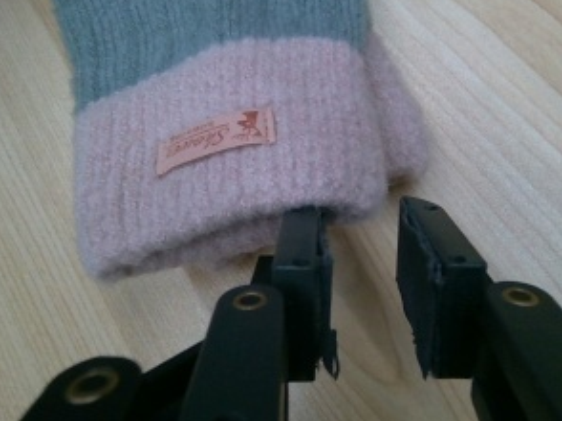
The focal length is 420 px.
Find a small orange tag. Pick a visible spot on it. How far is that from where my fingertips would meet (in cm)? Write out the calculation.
Where the fingertips would meet: pixel (359, 226), depth ~ 11.2 cm
Small orange tag: pixel (236, 131), depth ~ 11.0 cm
Forward = object depth - fingertip depth = 11.0 - 11.2 = -0.2 cm
Right of the fingertips ~ -3.3 cm
Down from the fingertips ~ -2.5 cm
Distance = sqrt(forward**2 + right**2 + down**2) = sqrt((-0.2)**2 + (-3.3)**2 + (-2.5)**2) = 4.1 cm
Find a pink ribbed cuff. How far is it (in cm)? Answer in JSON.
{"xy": [195, 215], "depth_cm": 10.3}
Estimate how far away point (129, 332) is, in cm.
13.2
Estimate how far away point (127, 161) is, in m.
0.11
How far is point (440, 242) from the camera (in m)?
0.08
